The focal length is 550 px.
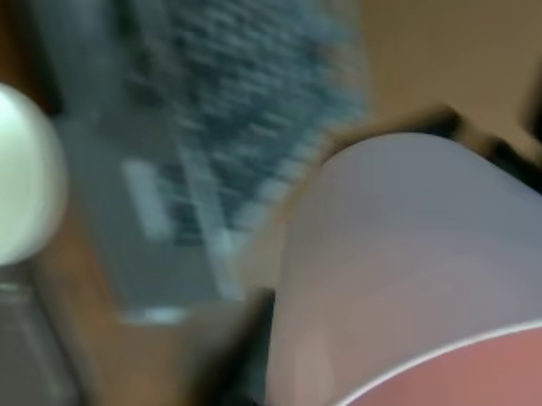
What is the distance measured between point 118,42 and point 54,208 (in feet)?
0.399

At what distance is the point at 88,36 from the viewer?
0.330 m

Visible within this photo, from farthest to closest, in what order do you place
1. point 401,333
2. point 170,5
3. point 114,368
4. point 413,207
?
point 170,5, point 114,368, point 413,207, point 401,333

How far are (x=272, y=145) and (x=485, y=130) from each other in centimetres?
42.9

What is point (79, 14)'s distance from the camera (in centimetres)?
32.6

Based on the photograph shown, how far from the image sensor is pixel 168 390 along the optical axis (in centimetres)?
47.1

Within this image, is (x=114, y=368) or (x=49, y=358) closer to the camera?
(x=49, y=358)

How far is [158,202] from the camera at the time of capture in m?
0.363

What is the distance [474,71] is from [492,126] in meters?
0.091

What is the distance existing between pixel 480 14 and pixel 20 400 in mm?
741

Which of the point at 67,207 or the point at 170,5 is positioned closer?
the point at 67,207

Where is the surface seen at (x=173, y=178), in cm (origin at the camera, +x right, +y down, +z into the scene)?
(-6.3, -1.5, 35.2)

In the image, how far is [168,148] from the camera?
344 mm

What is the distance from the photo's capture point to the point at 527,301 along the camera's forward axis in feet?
0.235

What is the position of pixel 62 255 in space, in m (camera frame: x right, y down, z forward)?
(-0.144, 0.037, 0.371)

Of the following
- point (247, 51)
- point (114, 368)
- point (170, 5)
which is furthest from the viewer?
point (247, 51)

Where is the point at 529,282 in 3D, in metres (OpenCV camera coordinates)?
(0.036, 0.011, 0.076)

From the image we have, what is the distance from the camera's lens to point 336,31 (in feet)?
2.560

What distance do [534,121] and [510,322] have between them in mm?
229

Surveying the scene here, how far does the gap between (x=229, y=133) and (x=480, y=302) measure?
0.478 m

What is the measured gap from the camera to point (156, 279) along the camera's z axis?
15.23 inches

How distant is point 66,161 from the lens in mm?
368

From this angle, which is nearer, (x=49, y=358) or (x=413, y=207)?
(x=413, y=207)
